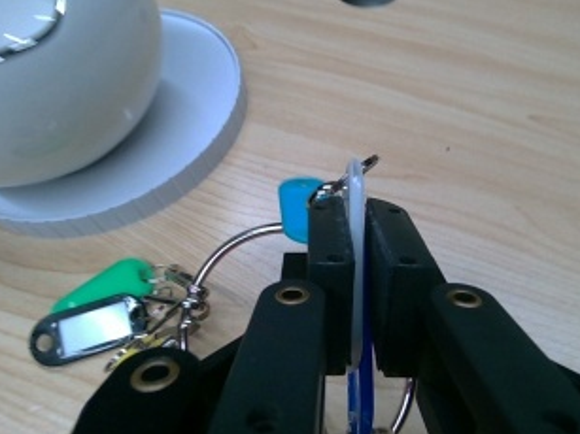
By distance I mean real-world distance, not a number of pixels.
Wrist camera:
(1) Please compute the straight-line distance between the spot at pixel column 554, row 85 and the spot at pixel column 150, row 127. Roughly is fine. Spell it out.
Solution: Twenty-three centimetres.
(2) How far back from the lens is the spot at pixel column 458, row 155? Roughly is fine. Spell it out.
Solution: Twenty-one centimetres.
(3) Between the spot at pixel column 50, row 191 and the spot at pixel column 233, row 131, how far is it? Roughly is fine. Spell it out.
Solution: Nine centimetres.
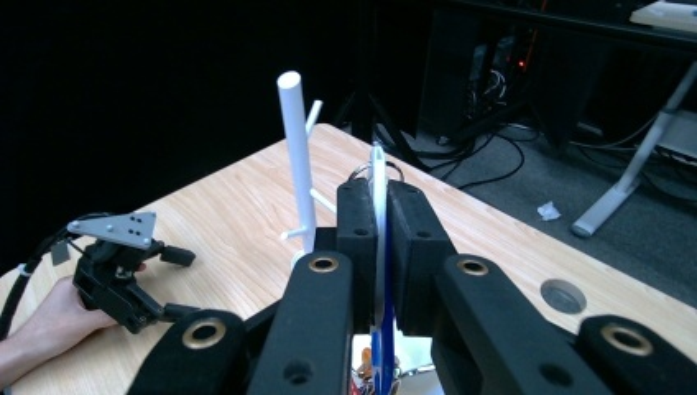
(4) Please compute the straight-line distance between the spot at pixel column 533, row 76 and the spot at pixel column 211, row 239. Roughly is fine. Spell it out.
Solution: One hundred eighty-one centimetres.
(5) How far back from the lens is the spot at pixel column 510, row 69? Roughly is fine. Spell it out.
Solution: One hundred eighty-two centimetres.
(6) Between the spot at pixel column 549, row 181 and the spot at pixel column 424, row 86, how far is it? Roughly is fine. Spell it out.
Solution: Seventy-one centimetres.
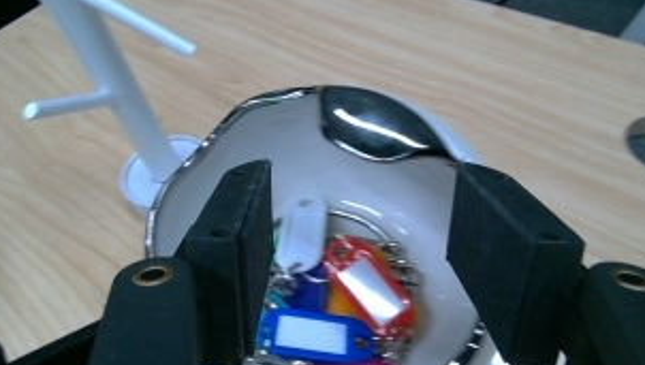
(7) Please compute the straight-line distance between the coloured plastic key tags located at column 342, row 323 and the spot at pixel column 611, row 240. Roughly is fine. Spell it out.
Solution: Sixteen centimetres.
(8) How far back from the lens is the coloured plastic key tags located at column 342, row 323? Roughly is fine. Spell it out.
Solution: Nineteen centimetres.
(9) Between the spot at pixel column 532, row 11 and the spot at pixel column 28, row 237, how far is it? Roughly is fine. Spell it out.
Solution: One hundred forty-seven centimetres.
